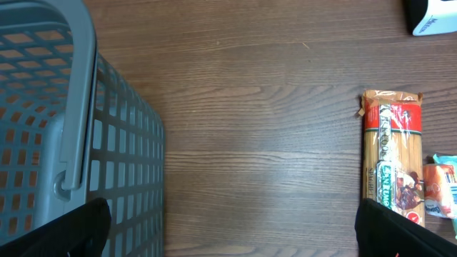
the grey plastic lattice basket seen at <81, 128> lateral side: Left
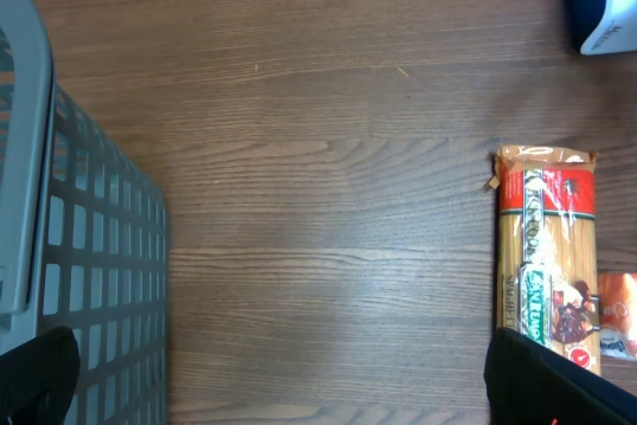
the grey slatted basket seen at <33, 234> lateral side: Left
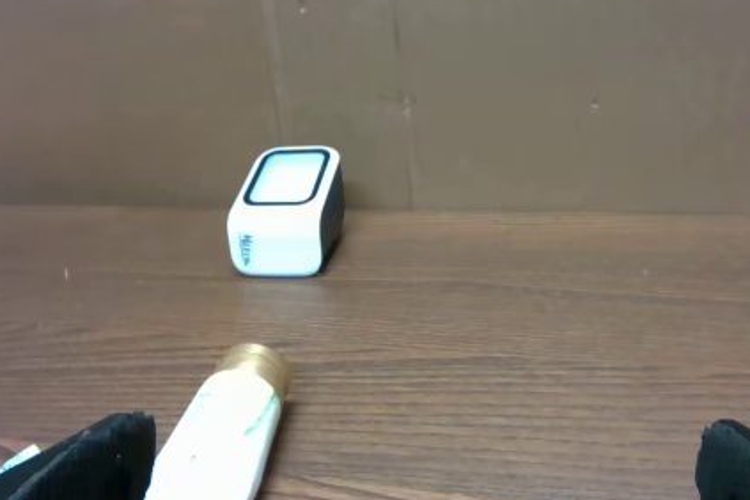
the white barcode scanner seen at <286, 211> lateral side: Left
